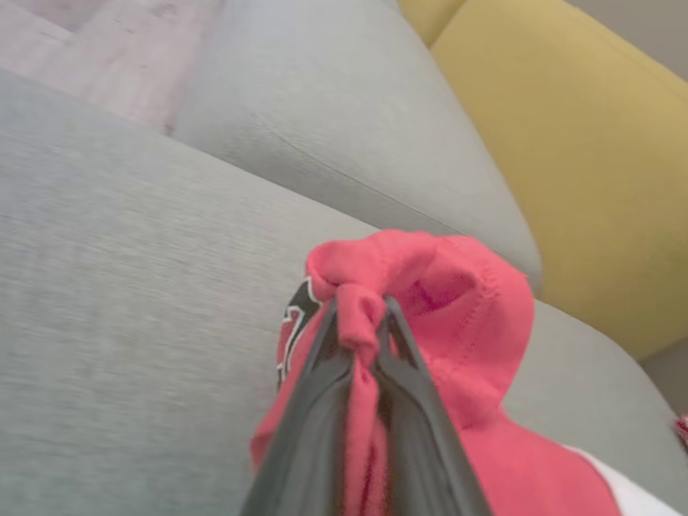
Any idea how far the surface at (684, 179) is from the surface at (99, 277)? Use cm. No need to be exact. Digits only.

74

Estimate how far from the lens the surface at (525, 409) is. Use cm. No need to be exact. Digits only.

27

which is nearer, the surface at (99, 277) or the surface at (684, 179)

surface at (99, 277)

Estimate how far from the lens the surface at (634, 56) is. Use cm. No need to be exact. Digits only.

78

